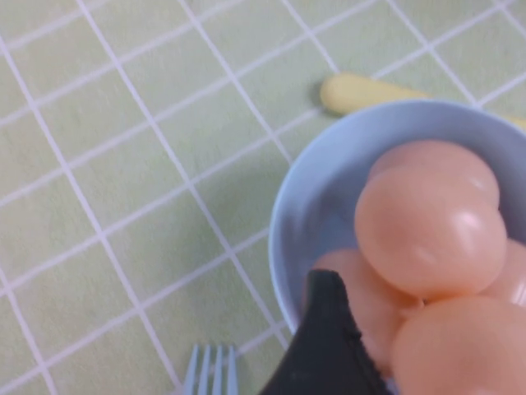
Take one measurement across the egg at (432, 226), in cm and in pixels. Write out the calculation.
Real size: about 4.0 cm
Opposite edges: (408, 292), (451, 177)
Size in pixels = sqrt((451 - 408)^2 + (292 - 177)^2) = 123 px
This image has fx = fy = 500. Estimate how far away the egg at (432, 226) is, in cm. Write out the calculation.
Distance = focal length * real size / size in pixels = 500 * 4.0 / 123 = 16.3 cm
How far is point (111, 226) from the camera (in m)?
0.252
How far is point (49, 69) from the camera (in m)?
0.285
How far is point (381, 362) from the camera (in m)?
0.176
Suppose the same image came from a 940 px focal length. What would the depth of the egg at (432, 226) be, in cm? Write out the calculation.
Distance = focal length * real size / size in pixels = 940 * 4.0 / 123 = 30.6 cm
